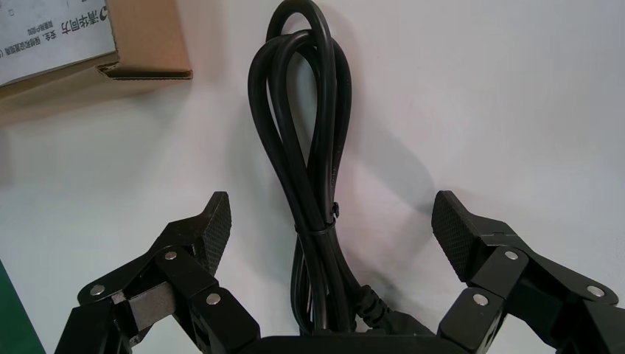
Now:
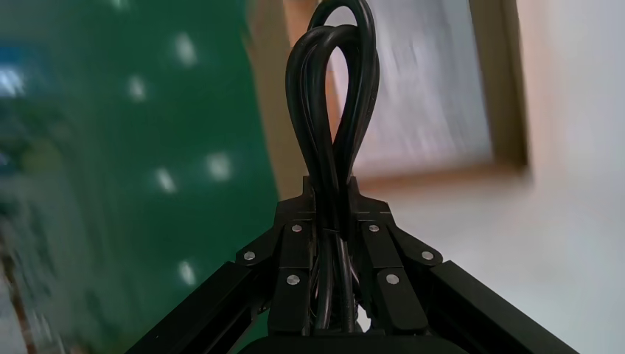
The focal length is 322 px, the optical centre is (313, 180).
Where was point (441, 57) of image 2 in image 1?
out of view
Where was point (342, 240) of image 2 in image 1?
moved
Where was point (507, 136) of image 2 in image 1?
out of view
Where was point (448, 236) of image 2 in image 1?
[120, 134]
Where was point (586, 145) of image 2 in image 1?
out of view
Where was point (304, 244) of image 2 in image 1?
on the gripper
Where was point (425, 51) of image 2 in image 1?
out of view
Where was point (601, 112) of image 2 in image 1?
out of view
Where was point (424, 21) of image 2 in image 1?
out of view
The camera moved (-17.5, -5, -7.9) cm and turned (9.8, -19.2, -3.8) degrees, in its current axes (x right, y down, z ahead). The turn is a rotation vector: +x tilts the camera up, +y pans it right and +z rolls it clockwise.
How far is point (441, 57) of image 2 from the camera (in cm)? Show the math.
Same point in image 1: out of view, so can't triangulate
Depth by eye: about 28.9 cm
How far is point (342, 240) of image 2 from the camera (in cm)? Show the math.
Same point in image 1: it moved, so can't triangulate
Depth by eye: about 14.9 cm
